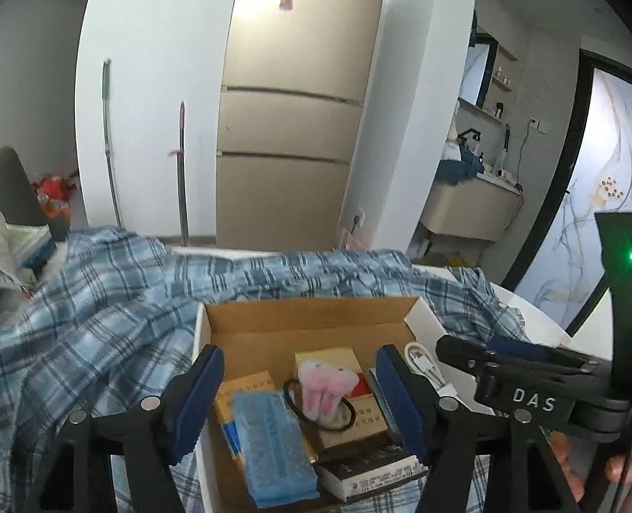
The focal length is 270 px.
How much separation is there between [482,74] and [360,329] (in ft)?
6.798

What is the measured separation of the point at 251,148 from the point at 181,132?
0.358m

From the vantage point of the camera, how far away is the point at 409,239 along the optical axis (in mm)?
1444

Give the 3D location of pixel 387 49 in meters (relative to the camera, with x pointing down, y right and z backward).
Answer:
(-1.122, 0.399, -1.127)

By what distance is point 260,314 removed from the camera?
0.252m

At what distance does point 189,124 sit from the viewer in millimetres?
1212

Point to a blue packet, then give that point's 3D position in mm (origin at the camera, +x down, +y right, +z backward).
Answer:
(272,449), at (112, -24, -129)

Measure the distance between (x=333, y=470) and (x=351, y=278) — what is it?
0.820ft

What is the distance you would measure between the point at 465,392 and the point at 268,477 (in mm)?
200

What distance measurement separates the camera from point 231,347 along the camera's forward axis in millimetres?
238

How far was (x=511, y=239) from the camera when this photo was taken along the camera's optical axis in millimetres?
1692

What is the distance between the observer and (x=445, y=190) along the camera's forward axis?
1308 millimetres

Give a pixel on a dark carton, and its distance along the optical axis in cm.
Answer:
(373, 471), 12.6 cm

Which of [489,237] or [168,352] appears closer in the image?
[168,352]

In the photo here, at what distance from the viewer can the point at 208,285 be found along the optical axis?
0.978ft

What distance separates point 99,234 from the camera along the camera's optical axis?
0.270 metres

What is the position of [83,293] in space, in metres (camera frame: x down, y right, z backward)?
(0.034, -0.250, -0.214)

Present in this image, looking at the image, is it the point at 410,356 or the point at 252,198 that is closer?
the point at 410,356

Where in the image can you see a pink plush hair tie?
(326, 389)

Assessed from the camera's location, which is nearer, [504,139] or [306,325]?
[306,325]
